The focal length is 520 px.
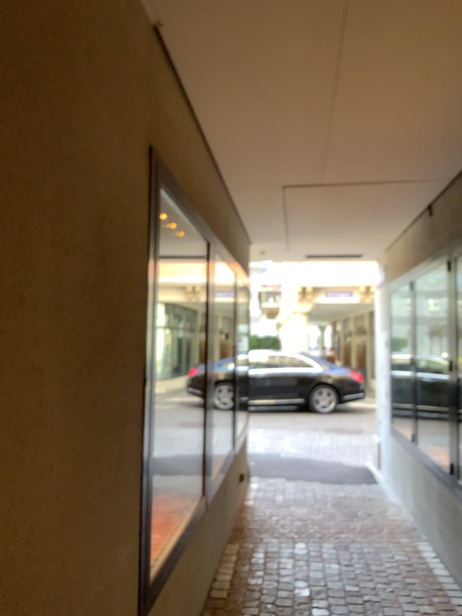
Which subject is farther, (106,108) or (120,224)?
(120,224)

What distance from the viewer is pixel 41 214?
105 cm

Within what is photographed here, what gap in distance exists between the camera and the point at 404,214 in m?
4.35

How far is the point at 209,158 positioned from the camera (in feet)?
10.0

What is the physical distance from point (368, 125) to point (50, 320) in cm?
203

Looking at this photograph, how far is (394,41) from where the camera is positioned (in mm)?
1879

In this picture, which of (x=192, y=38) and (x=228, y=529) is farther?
(x=228, y=529)

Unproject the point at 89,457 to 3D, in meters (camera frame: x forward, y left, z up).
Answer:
(1.30, 0.36, -0.38)

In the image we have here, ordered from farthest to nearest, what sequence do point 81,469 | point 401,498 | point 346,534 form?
point 401,498, point 346,534, point 81,469

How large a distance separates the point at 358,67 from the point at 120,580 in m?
2.00

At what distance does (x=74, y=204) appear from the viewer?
3.95 feet

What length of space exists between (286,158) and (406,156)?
27.1 inches

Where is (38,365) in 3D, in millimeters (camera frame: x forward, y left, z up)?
(1046, 388, -119)

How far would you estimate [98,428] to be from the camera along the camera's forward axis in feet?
4.47

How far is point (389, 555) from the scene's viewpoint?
3.68 meters

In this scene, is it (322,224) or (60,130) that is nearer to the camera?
(60,130)

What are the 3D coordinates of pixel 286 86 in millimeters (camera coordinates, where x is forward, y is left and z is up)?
(2207, -230, 929)

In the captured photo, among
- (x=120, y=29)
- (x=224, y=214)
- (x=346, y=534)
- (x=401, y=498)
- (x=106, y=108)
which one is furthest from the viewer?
(x=401, y=498)

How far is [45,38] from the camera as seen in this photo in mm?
1062

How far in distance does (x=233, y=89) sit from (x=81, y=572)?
1.89 m

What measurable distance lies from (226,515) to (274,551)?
1.42 feet

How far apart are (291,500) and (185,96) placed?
3.72 metres

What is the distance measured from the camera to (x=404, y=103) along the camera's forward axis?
92.2 inches
